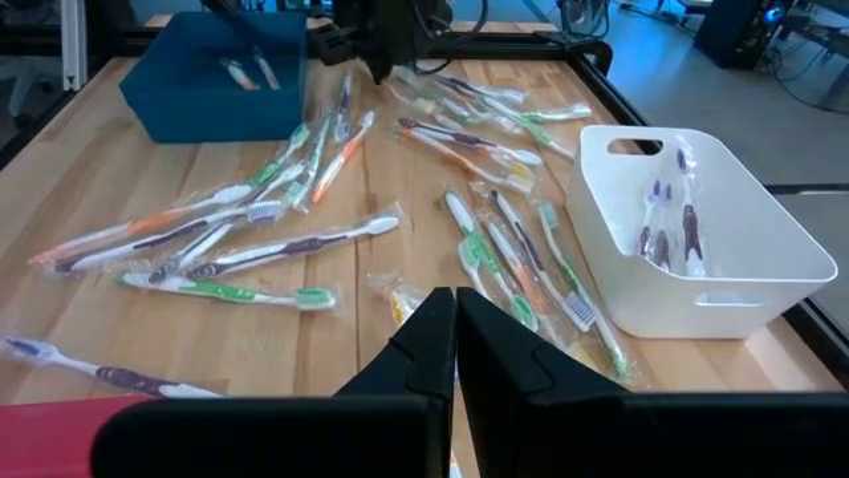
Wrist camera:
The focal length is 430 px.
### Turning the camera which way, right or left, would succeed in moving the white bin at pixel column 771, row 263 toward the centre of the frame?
right

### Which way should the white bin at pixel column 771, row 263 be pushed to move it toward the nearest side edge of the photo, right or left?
right

